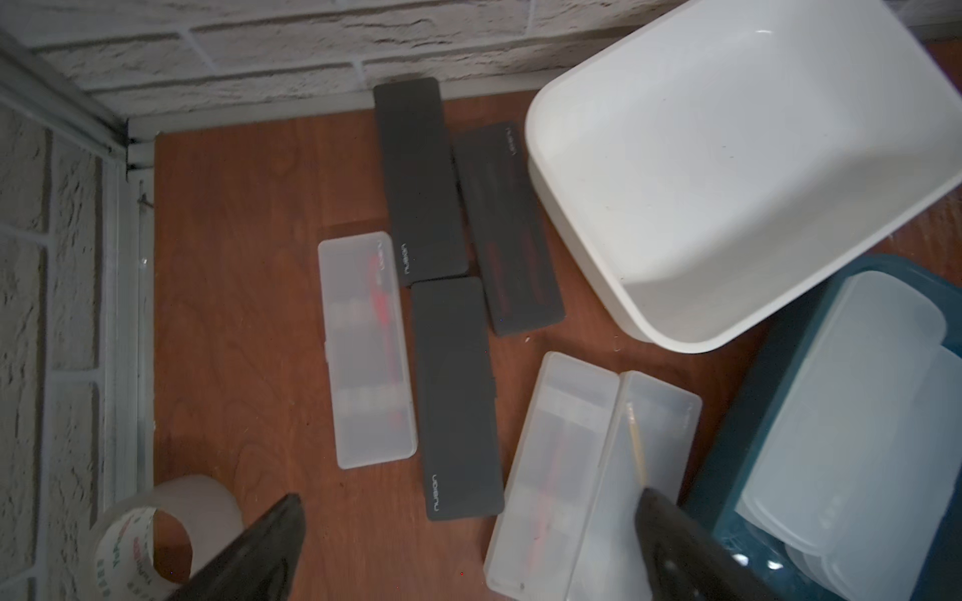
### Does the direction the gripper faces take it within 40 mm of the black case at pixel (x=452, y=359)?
no

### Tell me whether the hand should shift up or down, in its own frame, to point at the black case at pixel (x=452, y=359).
down

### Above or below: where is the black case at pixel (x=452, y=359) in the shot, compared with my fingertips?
above

